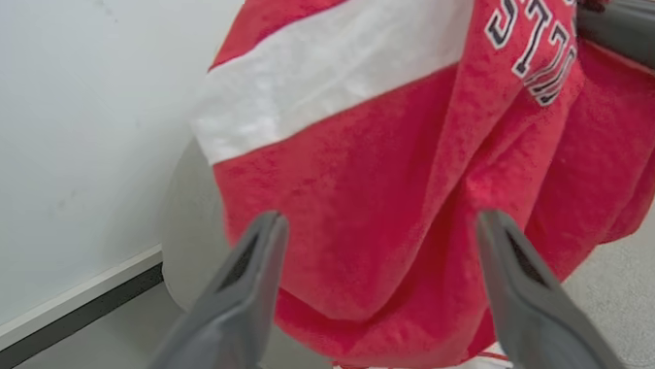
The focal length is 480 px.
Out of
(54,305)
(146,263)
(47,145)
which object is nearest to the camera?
(47,145)

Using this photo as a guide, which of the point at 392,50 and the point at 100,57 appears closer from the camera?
the point at 392,50

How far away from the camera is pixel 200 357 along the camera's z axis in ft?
0.24

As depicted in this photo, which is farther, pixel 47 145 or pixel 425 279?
pixel 47 145

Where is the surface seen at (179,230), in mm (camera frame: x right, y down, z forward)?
(-171, 54, 567)

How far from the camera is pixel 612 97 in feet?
0.62

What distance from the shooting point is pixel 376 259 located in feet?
0.61

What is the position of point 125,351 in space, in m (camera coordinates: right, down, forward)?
(-0.288, 0.240, 0.702)

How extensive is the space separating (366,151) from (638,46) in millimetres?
126

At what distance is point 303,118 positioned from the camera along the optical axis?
0.592 ft

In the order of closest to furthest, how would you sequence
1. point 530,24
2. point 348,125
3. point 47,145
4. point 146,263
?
point 530,24, point 348,125, point 47,145, point 146,263

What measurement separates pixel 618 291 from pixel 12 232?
63.8cm

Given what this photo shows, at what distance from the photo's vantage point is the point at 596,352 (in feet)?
0.22

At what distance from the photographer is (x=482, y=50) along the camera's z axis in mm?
148

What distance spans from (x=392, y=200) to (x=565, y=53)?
0.08m

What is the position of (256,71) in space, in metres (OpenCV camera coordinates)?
(-0.026, -0.043, 0.182)

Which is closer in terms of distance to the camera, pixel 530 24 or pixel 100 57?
pixel 530 24

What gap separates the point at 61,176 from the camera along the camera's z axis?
583mm

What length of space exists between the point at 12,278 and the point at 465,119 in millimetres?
614

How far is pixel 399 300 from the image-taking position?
19.4 centimetres

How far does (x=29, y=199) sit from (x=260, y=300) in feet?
1.89

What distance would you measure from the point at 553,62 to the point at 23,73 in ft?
1.71

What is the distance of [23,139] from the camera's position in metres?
0.53
